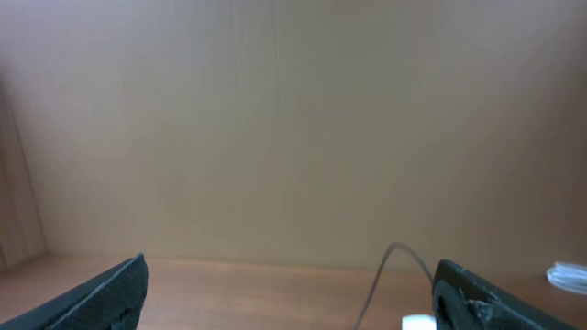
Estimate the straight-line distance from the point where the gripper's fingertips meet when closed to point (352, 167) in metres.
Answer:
0.56

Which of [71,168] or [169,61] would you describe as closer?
[169,61]

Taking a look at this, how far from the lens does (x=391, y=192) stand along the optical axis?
62.6cm

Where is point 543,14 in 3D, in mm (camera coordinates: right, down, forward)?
(423, -251, 493)

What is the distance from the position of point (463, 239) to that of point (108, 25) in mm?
938

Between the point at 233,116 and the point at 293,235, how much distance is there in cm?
30.9

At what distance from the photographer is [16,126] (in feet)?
2.81

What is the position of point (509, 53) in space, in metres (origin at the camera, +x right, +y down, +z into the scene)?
(0.386, -0.195, 0.519)

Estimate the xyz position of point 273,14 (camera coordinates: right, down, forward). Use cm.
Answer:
(-3.4, -30.7, 60.6)

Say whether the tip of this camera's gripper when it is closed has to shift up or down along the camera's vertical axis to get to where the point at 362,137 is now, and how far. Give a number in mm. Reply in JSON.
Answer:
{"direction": "up", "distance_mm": 91}

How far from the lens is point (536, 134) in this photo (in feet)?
1.76

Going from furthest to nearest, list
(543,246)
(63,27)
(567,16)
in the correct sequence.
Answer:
(63,27) > (543,246) > (567,16)

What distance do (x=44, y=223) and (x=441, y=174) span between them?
1130mm

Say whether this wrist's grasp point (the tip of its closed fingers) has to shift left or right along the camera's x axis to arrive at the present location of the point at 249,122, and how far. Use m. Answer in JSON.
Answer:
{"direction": "left", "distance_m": 0.092}

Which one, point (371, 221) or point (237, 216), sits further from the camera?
point (237, 216)

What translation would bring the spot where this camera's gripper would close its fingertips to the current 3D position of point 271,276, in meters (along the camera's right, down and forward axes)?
(-0.043, 0.222, 0.585)

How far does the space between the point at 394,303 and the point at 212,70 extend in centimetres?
61.0

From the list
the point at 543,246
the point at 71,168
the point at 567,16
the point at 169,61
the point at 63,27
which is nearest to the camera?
the point at 567,16

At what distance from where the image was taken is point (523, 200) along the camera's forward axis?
22.24 inches

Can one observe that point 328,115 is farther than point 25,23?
No

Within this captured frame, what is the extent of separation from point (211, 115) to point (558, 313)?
2.470 ft

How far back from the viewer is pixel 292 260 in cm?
72.1

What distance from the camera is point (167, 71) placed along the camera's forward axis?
2.285 ft

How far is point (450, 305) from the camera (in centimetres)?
8.5

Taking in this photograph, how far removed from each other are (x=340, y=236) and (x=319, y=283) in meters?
0.11

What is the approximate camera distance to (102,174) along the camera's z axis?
81.6cm

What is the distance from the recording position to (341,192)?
2.146 feet
